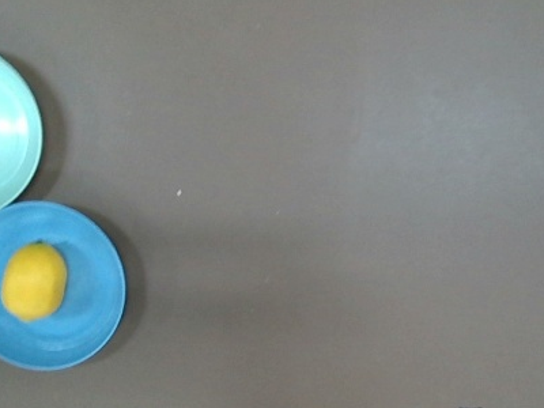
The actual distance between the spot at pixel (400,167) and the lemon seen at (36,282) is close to 0.42 meters.
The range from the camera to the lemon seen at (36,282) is 0.60 meters.
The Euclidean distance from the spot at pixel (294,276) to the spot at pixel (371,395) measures 0.17 meters.
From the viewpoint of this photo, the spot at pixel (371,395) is 0.62 meters away.
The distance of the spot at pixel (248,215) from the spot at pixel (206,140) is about 0.10 meters.
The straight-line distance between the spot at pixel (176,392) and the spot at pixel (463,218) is 0.40 meters.
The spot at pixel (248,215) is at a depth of 0.63 meters.
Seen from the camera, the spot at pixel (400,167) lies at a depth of 0.60 meters.
